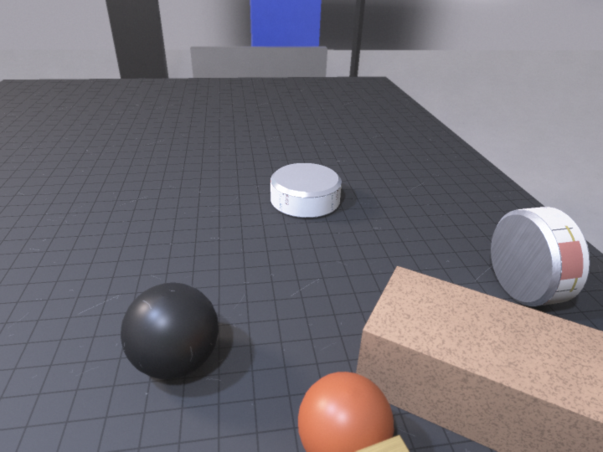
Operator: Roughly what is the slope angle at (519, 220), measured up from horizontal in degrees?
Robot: 90
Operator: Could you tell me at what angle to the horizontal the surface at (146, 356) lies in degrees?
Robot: 76
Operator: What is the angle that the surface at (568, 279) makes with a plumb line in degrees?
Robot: 12
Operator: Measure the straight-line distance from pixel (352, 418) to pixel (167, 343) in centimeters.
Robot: 12.4
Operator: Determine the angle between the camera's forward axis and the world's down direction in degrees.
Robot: 57
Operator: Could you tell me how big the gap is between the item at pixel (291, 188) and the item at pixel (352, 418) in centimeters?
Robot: 24.0
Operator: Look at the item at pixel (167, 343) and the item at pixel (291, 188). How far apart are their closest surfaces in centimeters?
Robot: 18.8
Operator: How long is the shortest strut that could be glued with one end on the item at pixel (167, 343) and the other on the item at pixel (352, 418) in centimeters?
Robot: 7.5
